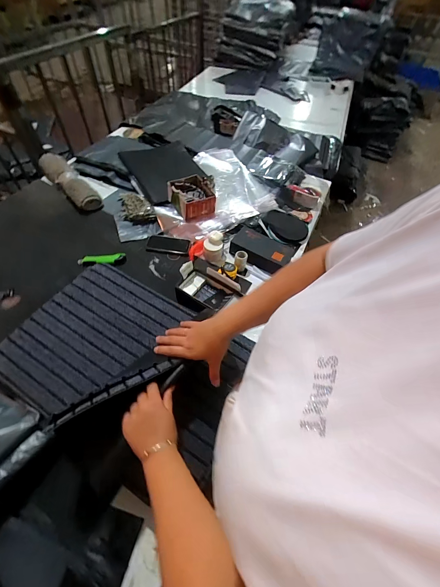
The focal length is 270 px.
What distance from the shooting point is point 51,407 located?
594 millimetres

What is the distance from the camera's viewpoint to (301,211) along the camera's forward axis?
114.8 centimetres

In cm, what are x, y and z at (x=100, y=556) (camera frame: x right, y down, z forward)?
(-23.1, 50.7, 51.8)

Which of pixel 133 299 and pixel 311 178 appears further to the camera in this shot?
pixel 311 178

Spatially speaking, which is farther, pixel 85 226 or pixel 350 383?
pixel 85 226

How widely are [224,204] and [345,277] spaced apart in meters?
0.86

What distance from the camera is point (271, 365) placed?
10.85 inches

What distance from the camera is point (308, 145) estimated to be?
55.00 inches

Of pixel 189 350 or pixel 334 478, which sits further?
pixel 189 350

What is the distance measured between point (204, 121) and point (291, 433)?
5.351 ft

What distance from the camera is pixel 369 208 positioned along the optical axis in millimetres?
2364

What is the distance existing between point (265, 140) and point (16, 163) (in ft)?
5.15

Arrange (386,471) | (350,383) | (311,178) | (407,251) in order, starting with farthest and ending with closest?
(311,178) > (407,251) > (350,383) > (386,471)

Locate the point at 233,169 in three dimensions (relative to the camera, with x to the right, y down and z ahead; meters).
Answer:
(0.059, -0.559, 1.212)

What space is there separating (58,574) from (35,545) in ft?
0.23

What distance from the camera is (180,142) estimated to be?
125.5cm

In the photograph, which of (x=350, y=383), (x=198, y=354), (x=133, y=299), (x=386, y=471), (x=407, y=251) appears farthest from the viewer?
(x=133, y=299)

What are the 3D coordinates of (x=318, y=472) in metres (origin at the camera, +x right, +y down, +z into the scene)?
(0.064, 0.116, 0.175)

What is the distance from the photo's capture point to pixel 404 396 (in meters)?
0.17

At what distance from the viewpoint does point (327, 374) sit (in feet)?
0.75

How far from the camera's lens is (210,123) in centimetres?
143.5

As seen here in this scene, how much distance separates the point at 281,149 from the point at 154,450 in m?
1.39

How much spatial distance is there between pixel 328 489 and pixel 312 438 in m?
0.03
